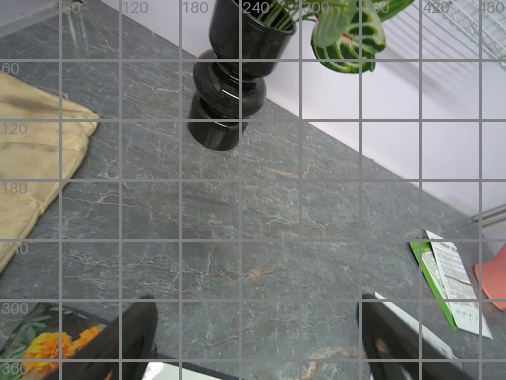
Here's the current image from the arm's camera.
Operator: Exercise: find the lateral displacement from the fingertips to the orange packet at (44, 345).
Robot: left by 162 mm
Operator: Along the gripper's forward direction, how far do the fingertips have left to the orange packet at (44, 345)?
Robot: 33 mm
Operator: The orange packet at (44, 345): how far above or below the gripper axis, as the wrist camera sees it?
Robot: down by 89 mm
